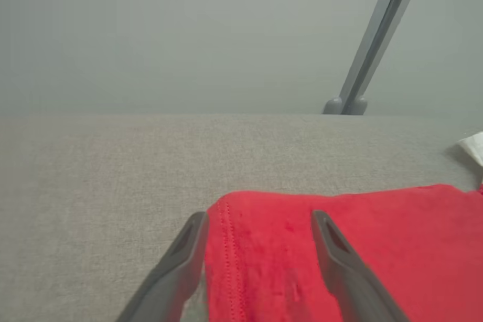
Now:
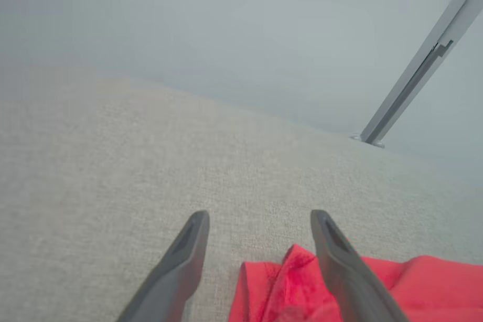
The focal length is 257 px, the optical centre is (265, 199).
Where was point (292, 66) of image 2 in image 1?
[239, 41]
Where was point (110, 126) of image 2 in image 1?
[7, 213]
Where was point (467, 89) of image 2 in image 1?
[442, 19]
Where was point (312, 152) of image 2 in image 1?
[280, 161]
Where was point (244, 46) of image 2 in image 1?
[176, 32]
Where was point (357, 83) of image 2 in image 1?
[319, 42]
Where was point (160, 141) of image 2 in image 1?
[78, 214]
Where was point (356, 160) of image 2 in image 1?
[336, 153]
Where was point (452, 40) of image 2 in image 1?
out of view
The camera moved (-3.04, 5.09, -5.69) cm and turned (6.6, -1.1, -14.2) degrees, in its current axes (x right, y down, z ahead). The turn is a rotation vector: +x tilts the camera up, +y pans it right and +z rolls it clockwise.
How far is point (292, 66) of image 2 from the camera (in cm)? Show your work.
Match in image 1: (239, 41)
Lens distortion: small
Corrected for the turn = (239, 41) rotated by (-6.6, 1.1, 14.2) degrees = (279, 78)
Disparity in x = 279 - 292 = -13 px
Pixels from centre = 279 - 265 = 14 px
Depth = (focal length × move right - pixels from centre × move ahead) / disparity = (257 × (-3.04) - 14 × (-5.69)) / (-13) = (-781.28 - (-79.66)) / (-13) = -701.62 / (-13) = 54.0 cm
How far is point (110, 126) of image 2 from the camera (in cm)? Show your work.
Match in image 1: (7, 213)
Lens distortion: too large to triangulate
Estimated depth ≈ 22.2 cm
